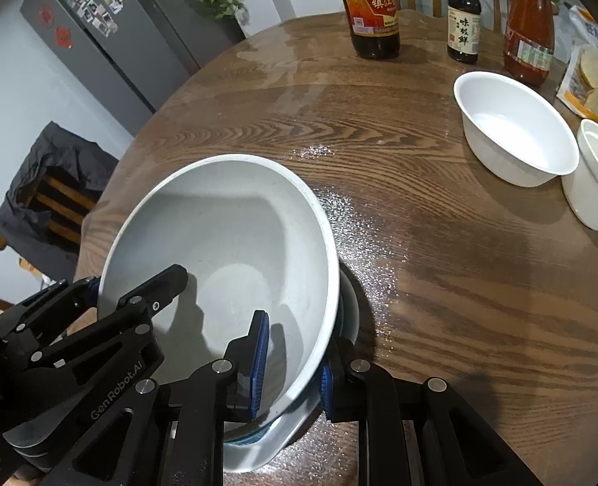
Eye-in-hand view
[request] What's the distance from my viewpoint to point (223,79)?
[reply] It's about 0.329 m away.
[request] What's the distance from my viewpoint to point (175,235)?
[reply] It's about 0.155 m away.
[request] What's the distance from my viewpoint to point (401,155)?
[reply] It's about 0.185 m away.
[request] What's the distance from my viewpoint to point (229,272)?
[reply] It's about 0.162 m away.
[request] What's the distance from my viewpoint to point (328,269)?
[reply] It's about 0.089 m away.
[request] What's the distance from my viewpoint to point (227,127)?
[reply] It's about 0.261 m away.
